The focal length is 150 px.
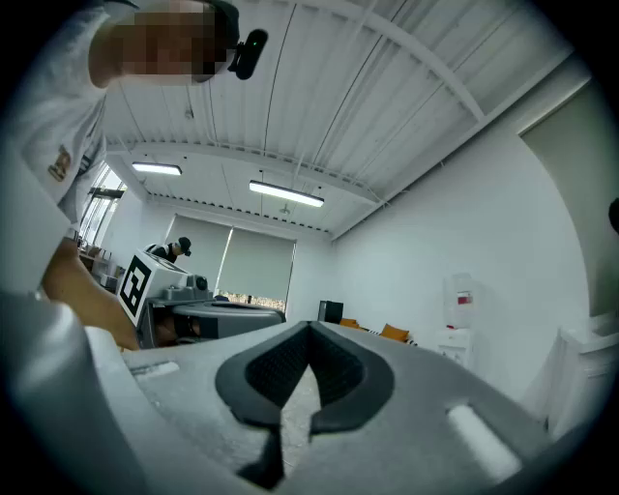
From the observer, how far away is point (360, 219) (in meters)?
2.937

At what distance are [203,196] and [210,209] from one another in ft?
1.230

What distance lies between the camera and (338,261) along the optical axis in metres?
3.723

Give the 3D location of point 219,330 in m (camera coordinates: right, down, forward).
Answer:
(-0.075, 0.067, 0.097)

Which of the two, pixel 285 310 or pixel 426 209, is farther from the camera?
pixel 285 310

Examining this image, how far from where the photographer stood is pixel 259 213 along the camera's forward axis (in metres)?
3.499

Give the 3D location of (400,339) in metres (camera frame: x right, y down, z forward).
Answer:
(1.053, 1.092, 1.386)

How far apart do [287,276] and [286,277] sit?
0.056m

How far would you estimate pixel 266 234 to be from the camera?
3.796 metres

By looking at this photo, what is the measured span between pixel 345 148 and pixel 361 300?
8.117 ft

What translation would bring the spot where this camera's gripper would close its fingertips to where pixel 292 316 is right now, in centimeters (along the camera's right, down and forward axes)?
(-44.9, 162.1, 318.9)

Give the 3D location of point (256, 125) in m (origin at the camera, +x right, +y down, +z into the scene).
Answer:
(-0.690, -1.543, 1.454)

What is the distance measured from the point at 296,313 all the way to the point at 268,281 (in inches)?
41.06

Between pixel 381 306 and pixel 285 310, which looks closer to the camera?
pixel 381 306

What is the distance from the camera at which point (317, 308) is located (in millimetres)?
3496

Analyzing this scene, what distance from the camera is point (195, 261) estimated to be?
3.010 meters

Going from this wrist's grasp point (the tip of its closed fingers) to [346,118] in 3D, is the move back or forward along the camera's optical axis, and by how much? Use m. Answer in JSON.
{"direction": "forward", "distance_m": 1.193}

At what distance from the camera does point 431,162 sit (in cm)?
137.7

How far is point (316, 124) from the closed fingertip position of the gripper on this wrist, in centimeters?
200.6

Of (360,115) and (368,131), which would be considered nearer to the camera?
(360,115)

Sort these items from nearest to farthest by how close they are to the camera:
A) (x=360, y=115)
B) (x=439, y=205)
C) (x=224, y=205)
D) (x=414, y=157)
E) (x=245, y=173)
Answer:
(x=360, y=115) → (x=439, y=205) → (x=414, y=157) → (x=245, y=173) → (x=224, y=205)

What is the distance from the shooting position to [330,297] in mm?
3662

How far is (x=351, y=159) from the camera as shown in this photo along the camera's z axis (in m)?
1.851

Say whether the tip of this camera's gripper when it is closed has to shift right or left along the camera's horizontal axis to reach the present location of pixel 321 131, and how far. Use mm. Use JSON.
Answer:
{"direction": "right", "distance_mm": 130}

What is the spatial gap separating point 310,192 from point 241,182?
4.408 ft

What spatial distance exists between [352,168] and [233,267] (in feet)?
10.847

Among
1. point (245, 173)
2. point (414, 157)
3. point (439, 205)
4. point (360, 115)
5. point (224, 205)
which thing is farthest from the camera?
point (224, 205)
